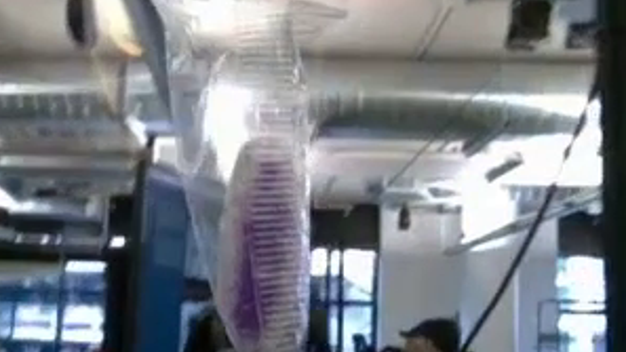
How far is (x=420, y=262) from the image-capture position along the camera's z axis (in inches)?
211.99

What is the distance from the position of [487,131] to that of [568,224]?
1410mm

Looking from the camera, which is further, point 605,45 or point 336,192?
point 336,192

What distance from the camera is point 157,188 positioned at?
121.4cm

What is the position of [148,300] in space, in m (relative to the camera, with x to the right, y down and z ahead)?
(-0.293, 0.220, 1.173)

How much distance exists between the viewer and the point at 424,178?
5527mm

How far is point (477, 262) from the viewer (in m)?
5.47

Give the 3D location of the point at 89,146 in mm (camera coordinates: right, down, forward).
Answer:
(-1723, -235, 5122)

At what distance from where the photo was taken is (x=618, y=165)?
66.8 cm

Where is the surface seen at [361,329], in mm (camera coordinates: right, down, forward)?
(346, 1144, 5099)

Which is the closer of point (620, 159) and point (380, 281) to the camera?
point (620, 159)

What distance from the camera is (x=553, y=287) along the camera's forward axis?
18.098ft

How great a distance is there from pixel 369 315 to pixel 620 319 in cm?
460.0

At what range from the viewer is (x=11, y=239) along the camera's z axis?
17.234 feet

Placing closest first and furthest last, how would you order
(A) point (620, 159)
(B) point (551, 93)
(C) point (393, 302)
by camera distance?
(A) point (620, 159)
(B) point (551, 93)
(C) point (393, 302)

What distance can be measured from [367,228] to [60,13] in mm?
2712

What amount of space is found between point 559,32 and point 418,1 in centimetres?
85.1

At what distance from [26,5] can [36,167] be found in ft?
6.05

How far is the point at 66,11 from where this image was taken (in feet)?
12.47

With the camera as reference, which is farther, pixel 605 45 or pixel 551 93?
pixel 551 93

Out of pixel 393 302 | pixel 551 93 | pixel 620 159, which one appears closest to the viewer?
pixel 620 159

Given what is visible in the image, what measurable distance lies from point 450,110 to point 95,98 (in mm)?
2279

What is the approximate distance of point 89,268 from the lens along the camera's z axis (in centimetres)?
532.2
